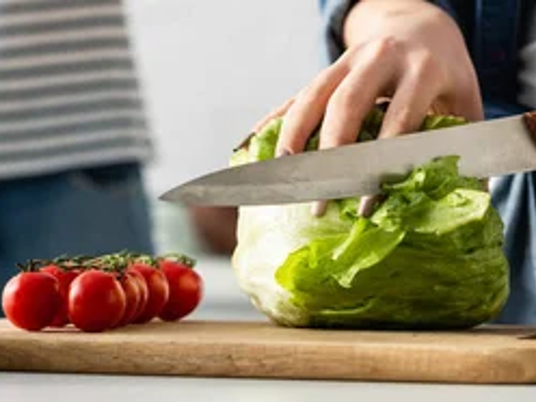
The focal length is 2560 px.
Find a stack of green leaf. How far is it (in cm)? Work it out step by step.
Pixel: (377, 251)
Edges: (236, 249), (502, 251)
Apparent size = sqrt((502 - 236)^2 + (251 - 249)^2) = 266 px
Physical size ≈ 15.1 cm
Distance from the camera = focal length * physical size / apparent size = 2560 * 15.1 / 266 = 145.3 cm
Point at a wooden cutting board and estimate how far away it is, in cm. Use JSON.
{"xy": [273, 353], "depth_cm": 132.6}
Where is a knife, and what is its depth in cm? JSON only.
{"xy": [390, 161], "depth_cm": 143.9}
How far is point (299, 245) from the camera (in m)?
1.481
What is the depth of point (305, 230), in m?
1.477
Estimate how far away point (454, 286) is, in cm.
145.6
